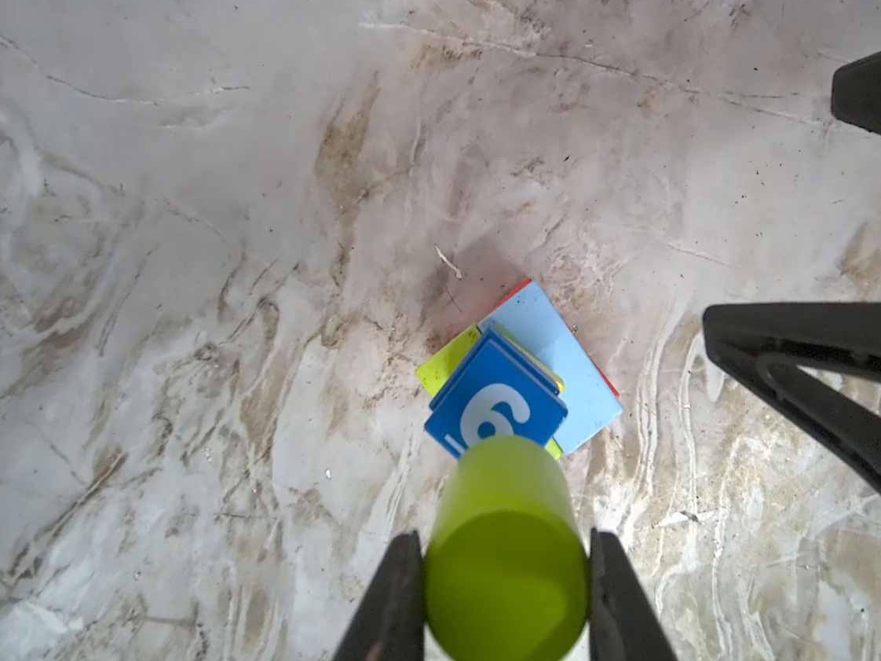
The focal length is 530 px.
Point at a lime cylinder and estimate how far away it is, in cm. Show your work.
Pixel: (508, 565)
Endpoints: (426, 556), (586, 556)
Size in the image = 586 - 426 = 160 px
Real size: about 2.7 cm
Depth = focal length * real size / size in the image = 530 * 2.7 / 160 = 8.9 cm
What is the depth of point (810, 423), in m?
0.109
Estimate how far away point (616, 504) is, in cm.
25.2
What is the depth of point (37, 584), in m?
0.257
